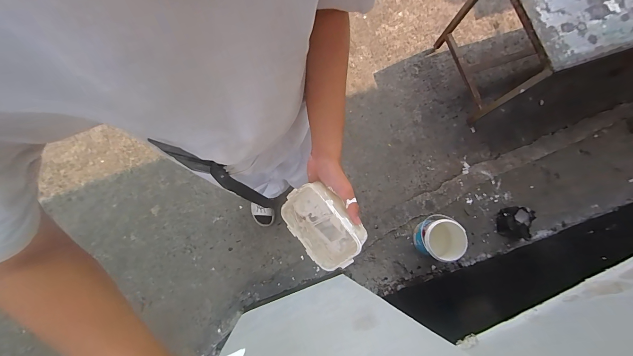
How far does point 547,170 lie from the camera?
1.532m

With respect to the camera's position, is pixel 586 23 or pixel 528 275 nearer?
pixel 586 23

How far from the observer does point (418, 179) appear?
1500 millimetres

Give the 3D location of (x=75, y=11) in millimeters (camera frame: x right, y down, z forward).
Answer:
(-138, -95, 158)

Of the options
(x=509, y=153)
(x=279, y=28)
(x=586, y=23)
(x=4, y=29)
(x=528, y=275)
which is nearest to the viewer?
(x=4, y=29)

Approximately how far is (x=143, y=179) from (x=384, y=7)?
5.578 feet

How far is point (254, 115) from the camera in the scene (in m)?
0.330

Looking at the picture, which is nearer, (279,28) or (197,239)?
(279,28)

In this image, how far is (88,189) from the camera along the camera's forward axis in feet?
4.811

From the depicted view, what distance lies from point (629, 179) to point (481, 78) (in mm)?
919

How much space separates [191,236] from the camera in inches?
57.28

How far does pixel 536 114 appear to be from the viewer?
1.575 metres

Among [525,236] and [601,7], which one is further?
[525,236]

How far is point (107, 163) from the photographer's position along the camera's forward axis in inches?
56.92

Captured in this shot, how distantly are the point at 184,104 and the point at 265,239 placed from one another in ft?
4.150

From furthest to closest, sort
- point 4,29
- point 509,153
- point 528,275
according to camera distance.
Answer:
point 509,153
point 528,275
point 4,29

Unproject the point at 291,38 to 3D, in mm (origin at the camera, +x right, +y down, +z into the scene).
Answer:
(-23, -132, 263)

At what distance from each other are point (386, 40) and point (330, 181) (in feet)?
4.888

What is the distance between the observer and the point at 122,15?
16.8cm

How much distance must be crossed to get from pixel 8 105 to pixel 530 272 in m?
1.659

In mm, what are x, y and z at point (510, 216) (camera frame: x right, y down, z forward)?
(968, 192, 1383)

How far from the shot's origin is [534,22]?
1053mm

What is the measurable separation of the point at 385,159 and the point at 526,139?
2.704 feet
